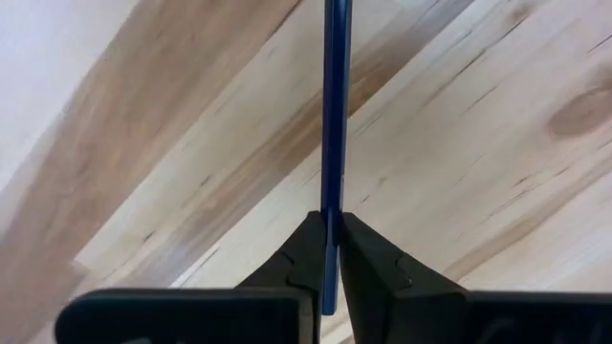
Operator: What distance is there between the spot at (426, 24) and the spot at (265, 134) (millimeters)? Return JSON.
Robot: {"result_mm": 75}
Operator: Find the depth of the spot at (263, 17). Use millimeters. Return JSON.
Robot: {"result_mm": 116}
Operator: what depth is the spot at (17, 217) at
Use millimeters. Return JSON.
Robot: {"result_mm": 146}
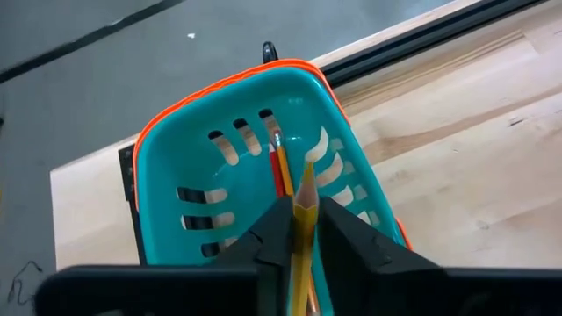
Operator: What distance is there between the spot at (112, 170) and the spot at (458, 169) (millimeters)? Return JSON.
Robot: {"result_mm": 376}
Operator: Find the depth of the spot at (360, 29). Use millimeters. Return JSON.
Robot: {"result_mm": 1293}
Operator: what depth is the spot at (458, 169) at
Use millimeters. Return JSON.
Robot: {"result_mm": 268}
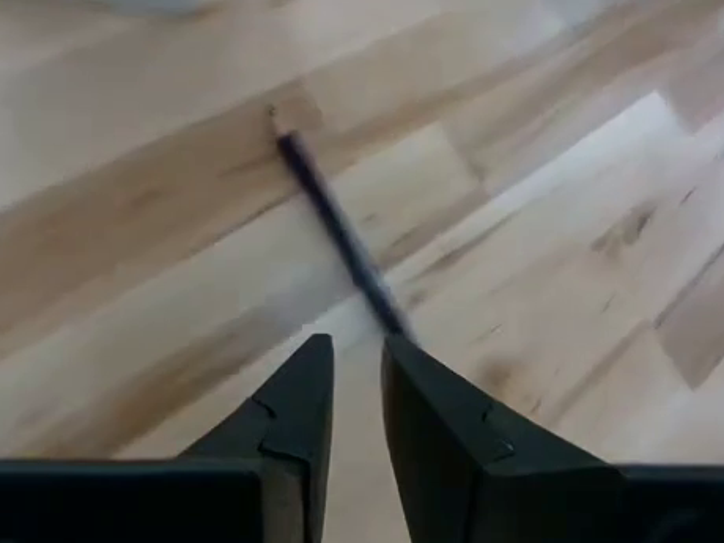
Operator: What distance is there between the spot at (592, 284) and the spot at (313, 109) (millimeters)? Return JSON.
Robot: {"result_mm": 157}
Operator: Find the depth of the spot at (592, 284). Use millimeters. Return JSON.
Robot: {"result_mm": 256}
Operator: what depth is the spot at (85, 413) at
Use millimeters. Return JSON.
Robot: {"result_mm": 157}
